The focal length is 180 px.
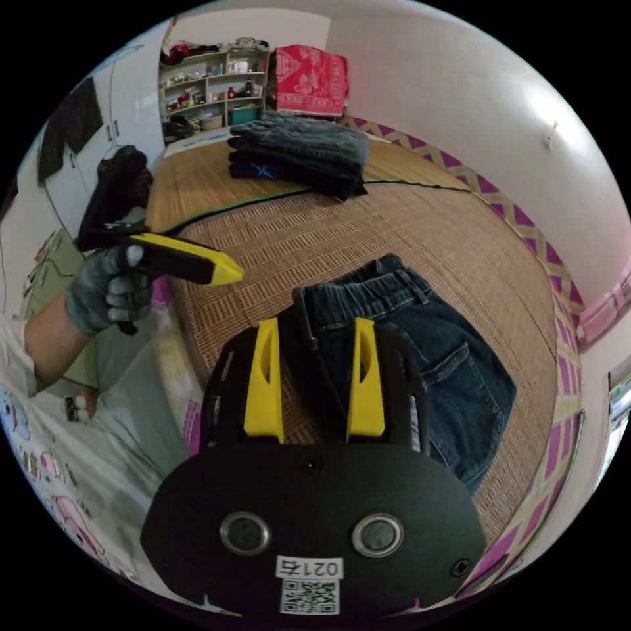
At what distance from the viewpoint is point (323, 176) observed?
43.9 cm

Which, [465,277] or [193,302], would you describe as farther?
[465,277]

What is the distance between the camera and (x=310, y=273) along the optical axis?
0.33m

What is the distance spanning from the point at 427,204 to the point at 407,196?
0.10m

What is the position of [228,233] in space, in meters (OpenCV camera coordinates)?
(-0.193, -0.188, 0.346)

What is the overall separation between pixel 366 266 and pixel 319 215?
198mm

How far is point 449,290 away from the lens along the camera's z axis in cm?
37.0

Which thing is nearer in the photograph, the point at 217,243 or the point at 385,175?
the point at 217,243

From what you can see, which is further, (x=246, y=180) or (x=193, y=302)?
(x=246, y=180)

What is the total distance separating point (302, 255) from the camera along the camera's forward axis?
0.34 meters

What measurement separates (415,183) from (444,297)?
2.531 ft

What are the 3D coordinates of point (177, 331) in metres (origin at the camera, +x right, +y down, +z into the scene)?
(-0.229, 0.017, 0.251)

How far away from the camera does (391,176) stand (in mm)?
685

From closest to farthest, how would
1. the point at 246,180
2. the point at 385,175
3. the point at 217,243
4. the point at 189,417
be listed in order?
the point at 189,417 < the point at 217,243 < the point at 246,180 < the point at 385,175

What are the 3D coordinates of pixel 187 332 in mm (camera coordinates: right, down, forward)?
(-208, 17, 253)

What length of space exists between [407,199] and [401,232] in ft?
0.93

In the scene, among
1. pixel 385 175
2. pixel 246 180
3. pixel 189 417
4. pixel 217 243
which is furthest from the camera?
pixel 385 175

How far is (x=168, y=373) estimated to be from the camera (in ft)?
0.75

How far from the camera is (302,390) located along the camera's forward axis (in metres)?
0.23

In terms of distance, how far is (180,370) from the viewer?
0.757 feet

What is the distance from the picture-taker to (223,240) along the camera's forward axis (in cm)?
33.6

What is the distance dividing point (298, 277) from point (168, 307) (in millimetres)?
242

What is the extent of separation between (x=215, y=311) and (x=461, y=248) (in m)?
0.72
